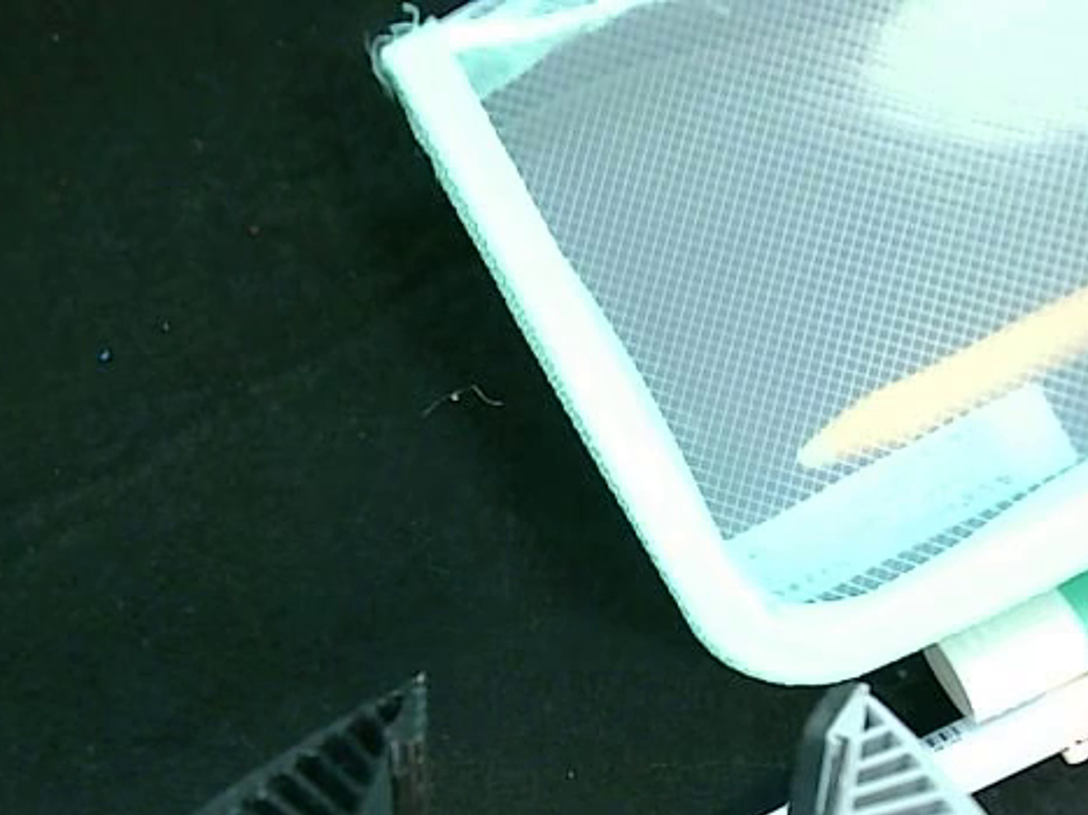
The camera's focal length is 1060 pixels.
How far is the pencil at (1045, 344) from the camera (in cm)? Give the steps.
Actual span: about 1.0 cm
Edge pixels: (1029, 313), (1057, 367)
Span in the image = sqrt((1057 - 1029)^2 + (367 - 313)^2) = 61 px
Distance = focal length * actual span / span in the image = 1060 * 1.0 / 61 = 17.4 cm
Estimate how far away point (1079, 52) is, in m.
0.178
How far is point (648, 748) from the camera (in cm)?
19.4
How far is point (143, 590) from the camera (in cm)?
20.0
